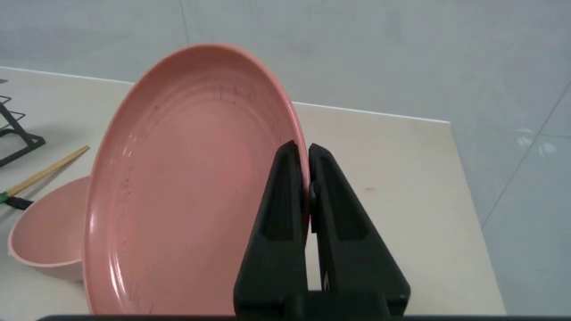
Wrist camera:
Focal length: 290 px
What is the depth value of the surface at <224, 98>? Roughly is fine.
about 153 mm
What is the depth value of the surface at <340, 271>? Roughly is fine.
about 69 mm
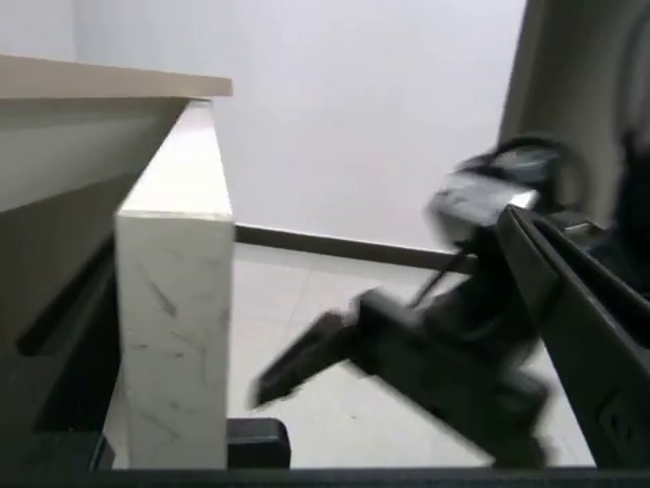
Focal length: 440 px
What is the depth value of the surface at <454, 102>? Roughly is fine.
about 1698 mm
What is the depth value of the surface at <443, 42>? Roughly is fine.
about 1638 mm
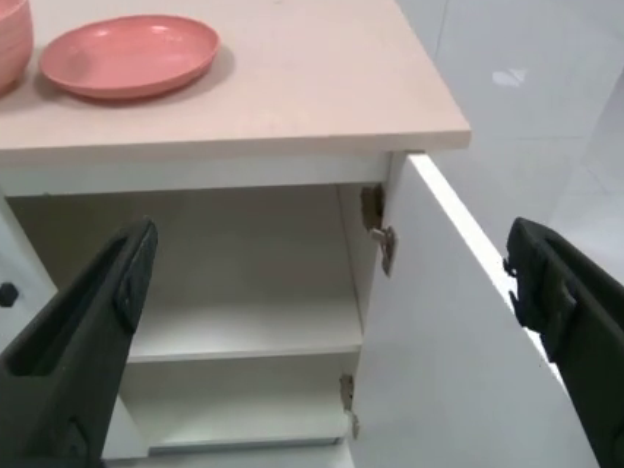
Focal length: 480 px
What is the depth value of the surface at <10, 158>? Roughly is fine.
about 361 mm
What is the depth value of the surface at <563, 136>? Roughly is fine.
about 1133 mm
